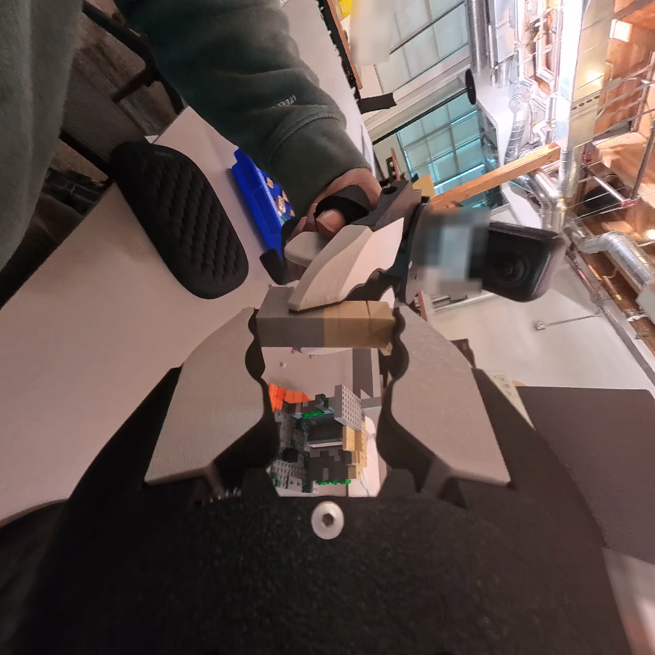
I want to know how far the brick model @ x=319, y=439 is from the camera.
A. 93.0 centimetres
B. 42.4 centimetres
B.
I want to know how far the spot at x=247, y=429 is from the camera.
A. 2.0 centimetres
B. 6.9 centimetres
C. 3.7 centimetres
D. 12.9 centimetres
B.
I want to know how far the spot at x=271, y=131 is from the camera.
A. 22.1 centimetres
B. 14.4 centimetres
A.
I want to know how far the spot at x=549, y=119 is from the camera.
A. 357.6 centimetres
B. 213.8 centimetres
A.
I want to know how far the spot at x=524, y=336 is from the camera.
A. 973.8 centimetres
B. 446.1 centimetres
B.
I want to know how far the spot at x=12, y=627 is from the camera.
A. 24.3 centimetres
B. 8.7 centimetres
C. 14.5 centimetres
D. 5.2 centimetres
C.
